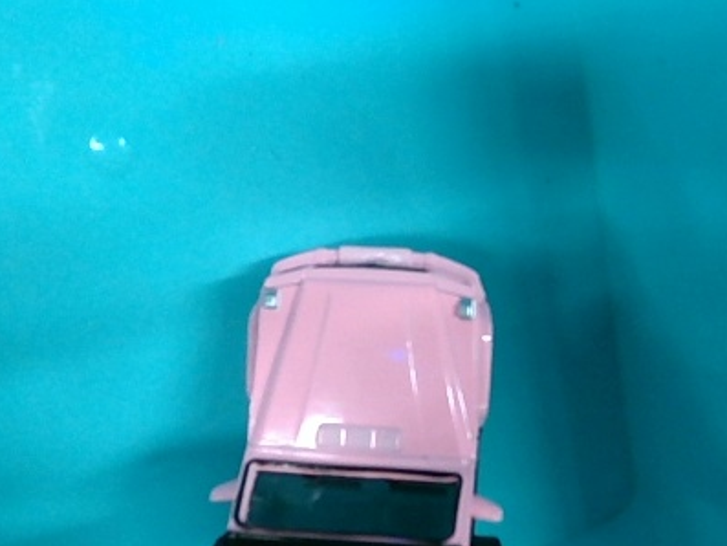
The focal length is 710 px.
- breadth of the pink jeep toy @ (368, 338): 4.9 centimeters
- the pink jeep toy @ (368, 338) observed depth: 14.0 centimeters
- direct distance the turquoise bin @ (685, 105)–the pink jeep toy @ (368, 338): 8.4 centimeters
